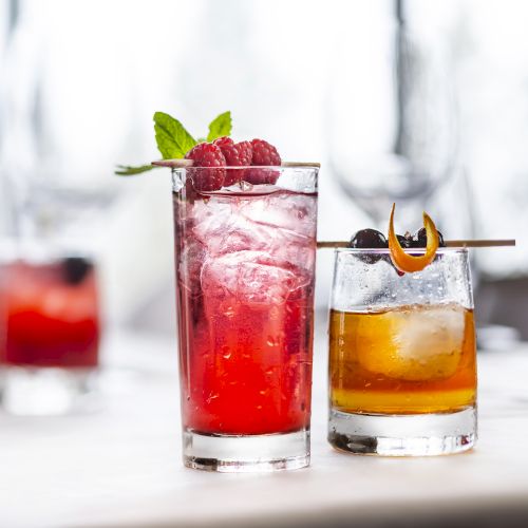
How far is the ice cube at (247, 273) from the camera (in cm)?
97.0
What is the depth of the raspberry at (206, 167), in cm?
96.4
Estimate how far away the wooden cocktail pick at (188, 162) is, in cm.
96.8
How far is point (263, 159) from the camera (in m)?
0.966
